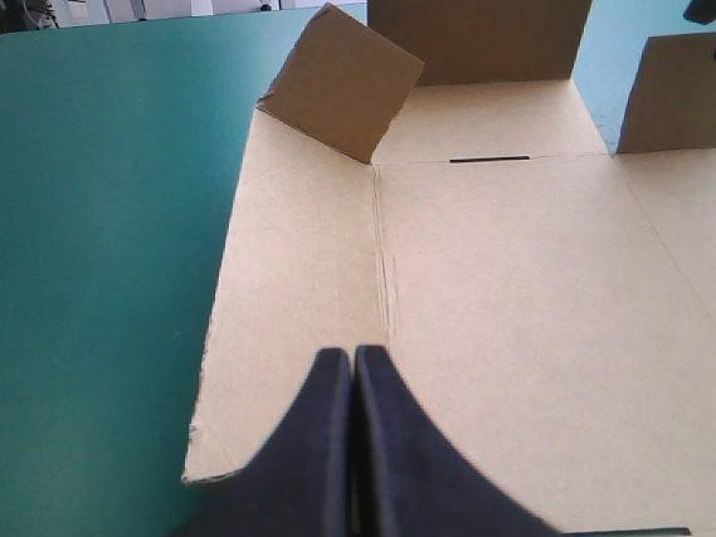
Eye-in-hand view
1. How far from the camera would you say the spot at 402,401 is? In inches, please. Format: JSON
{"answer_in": 3.7}
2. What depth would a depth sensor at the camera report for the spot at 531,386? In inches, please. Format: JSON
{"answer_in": 12.4}
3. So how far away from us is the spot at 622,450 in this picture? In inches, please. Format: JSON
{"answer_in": 11.4}
